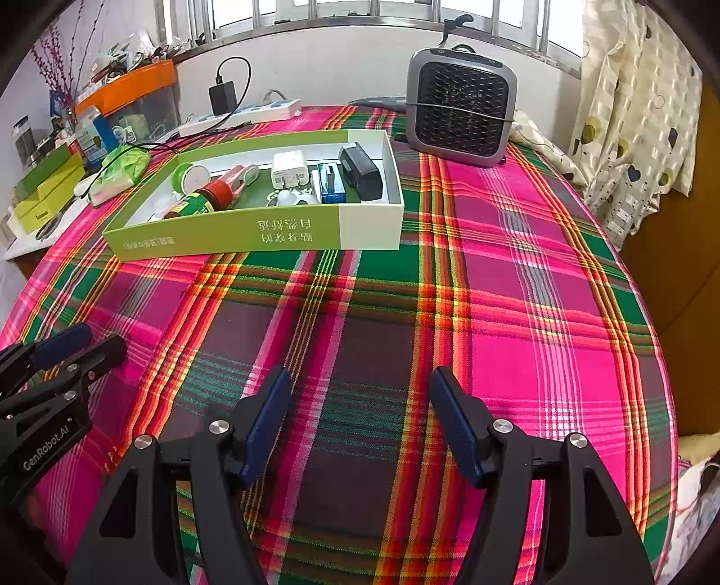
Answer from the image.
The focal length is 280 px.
how far past the brown bottle @ (197,204) is the white charger @ (288,170), depth-wise
Answer:
4.4 cm.
From this vantage point, how far off is the black block @ (360,171)?
Answer:
19.3 cm.
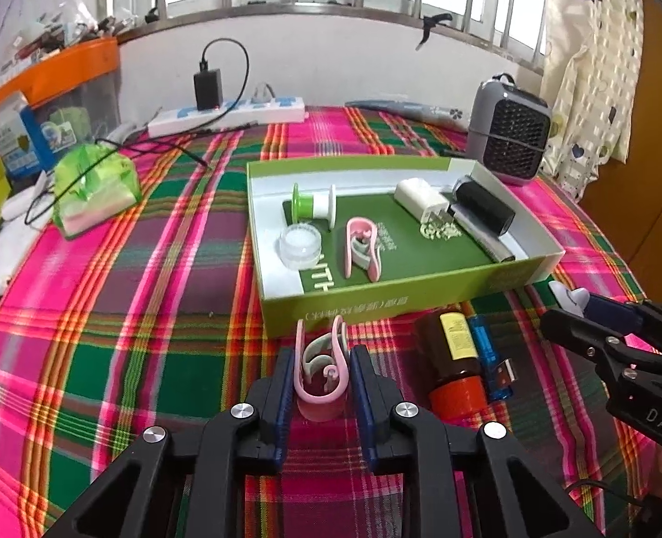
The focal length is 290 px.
From this vantage point, how far off is the green tissue pack @ (94,189)?
Answer:
19.3 cm.
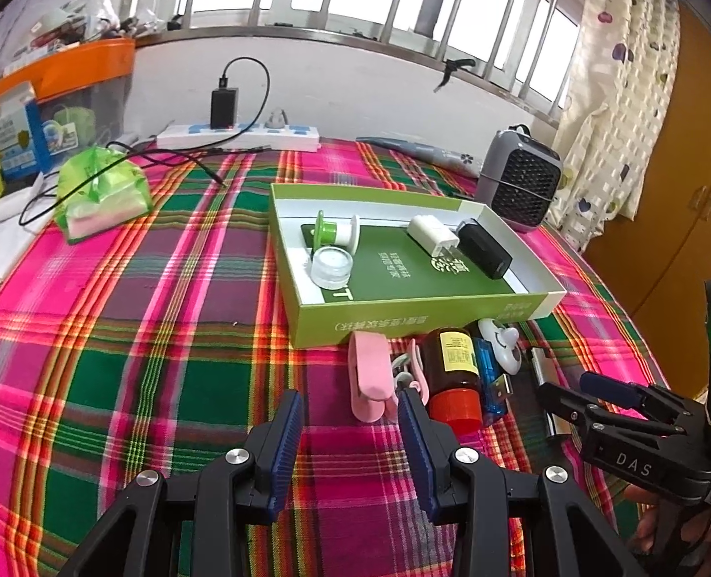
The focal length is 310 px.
From this vantage point, how far off is the pink clip @ (369,377)?
Answer:
14.2 cm.
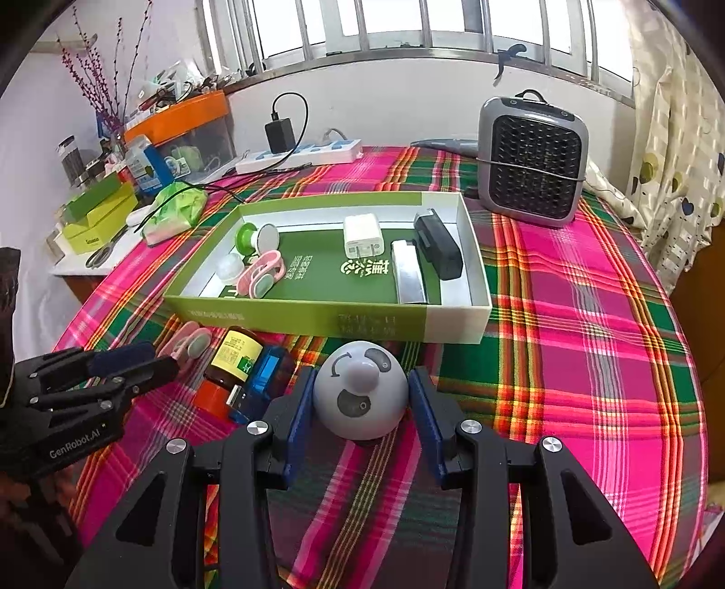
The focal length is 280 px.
From this vantage point, how far off is the box @ (317,317)?
Answer:
16.8 cm.
